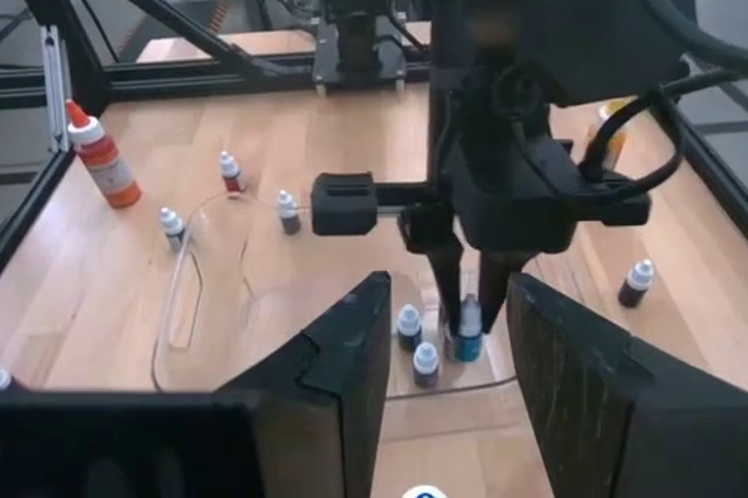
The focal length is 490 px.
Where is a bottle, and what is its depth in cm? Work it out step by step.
Pixel: (95, 146)
Opposite edges: (67, 104), (131, 203)
Apparent size = sqrt((131 - 67)^2 + (203 - 104)^2) = 118 px
Real size: about 11.4 cm
Distance = focal length * real size / apparent size = 490 * 11.4 / 118 = 47.3 cm
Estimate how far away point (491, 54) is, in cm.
21.2
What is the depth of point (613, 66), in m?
0.170
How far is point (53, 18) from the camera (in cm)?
57.7
